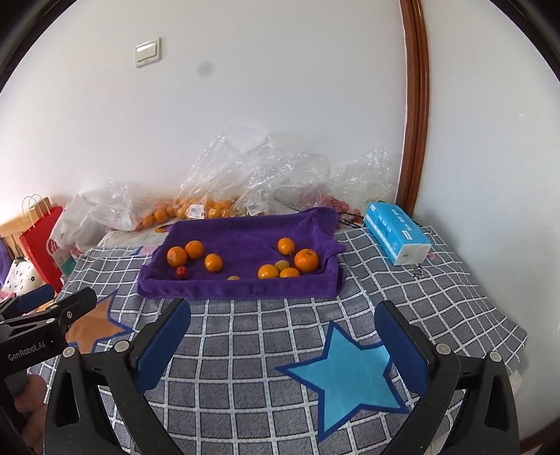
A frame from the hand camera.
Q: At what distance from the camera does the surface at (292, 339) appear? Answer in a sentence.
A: The camera sees the surface at (292, 339) at a depth of 10.6 inches.
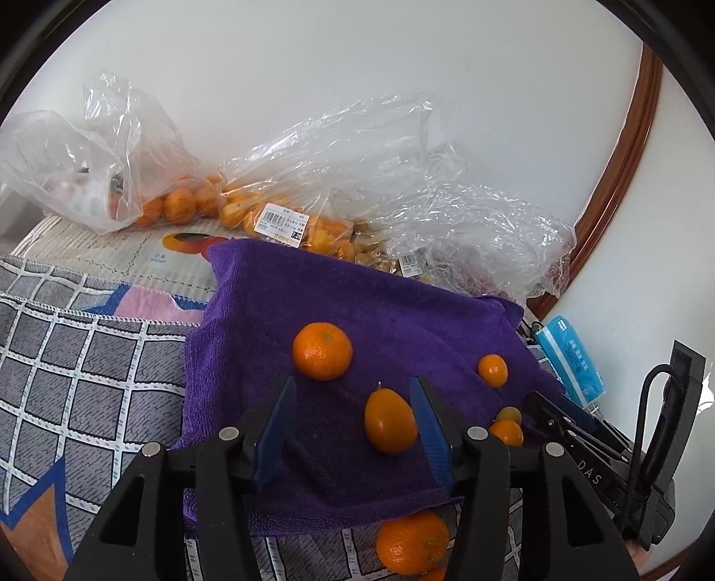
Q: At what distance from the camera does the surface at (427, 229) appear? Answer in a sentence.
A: The camera sees the surface at (427, 229) at a depth of 12.2 inches.
